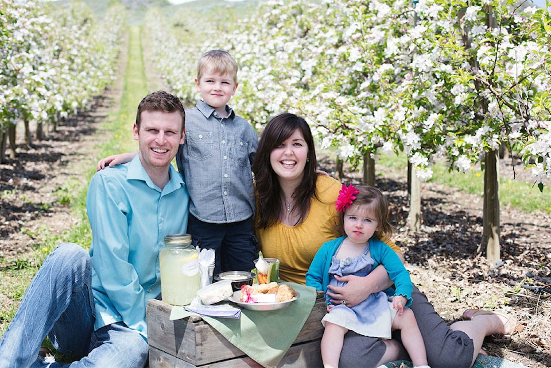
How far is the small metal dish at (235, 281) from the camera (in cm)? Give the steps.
Endpoints: (213, 278), (254, 278)
Actual span ≈ 23.0 cm
Span in pixels = 254 - 213 = 41 px
Focal length ≈ 560 px
Depth = focal length · actual span / span in pixels = 560 · 23.0 / 41 = 314.1 cm
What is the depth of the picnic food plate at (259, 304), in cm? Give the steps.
Endpoints: (229, 298), (296, 300)
Actual span ≈ 34.5 cm
Span in pixels = √((296 - 229)² + (300 - 298)²) = 67 px
Depth = focal length · actual span / span in pixels = 560 · 34.5 / 67 = 288.4 cm
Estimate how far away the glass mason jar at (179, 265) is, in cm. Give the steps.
Endpoints: (177, 233), (181, 306)
Actual span ≈ 38.2 cm
Span in pixels = √((181 - 177)² + (306 - 233)²) = 73 px
Depth = focal length · actual span / span in pixels = 560 · 38.2 / 73 = 293.0 cm
